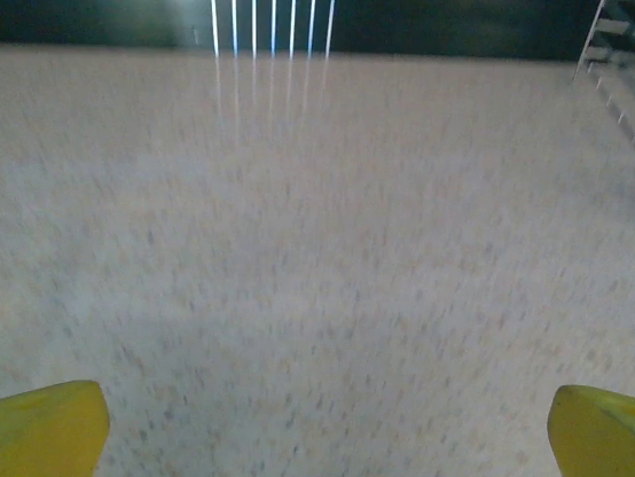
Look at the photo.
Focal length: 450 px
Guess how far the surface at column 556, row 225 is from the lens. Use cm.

31 centimetres

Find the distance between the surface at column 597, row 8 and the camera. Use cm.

45 centimetres

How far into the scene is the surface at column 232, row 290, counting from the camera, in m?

0.24 metres

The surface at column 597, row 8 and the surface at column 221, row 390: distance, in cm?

51 centimetres

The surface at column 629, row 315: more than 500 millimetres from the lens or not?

No

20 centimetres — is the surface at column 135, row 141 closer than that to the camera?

No

